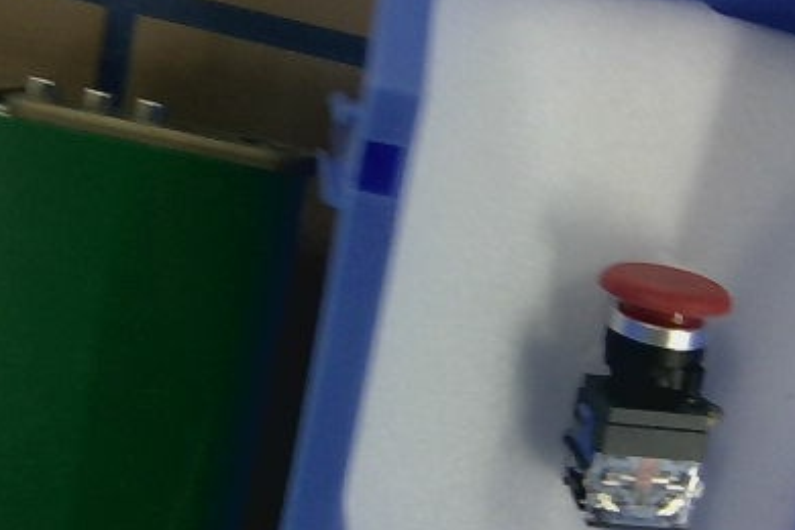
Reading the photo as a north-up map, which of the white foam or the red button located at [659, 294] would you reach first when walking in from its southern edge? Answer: the red button
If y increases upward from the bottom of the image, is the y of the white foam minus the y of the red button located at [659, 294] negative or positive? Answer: positive
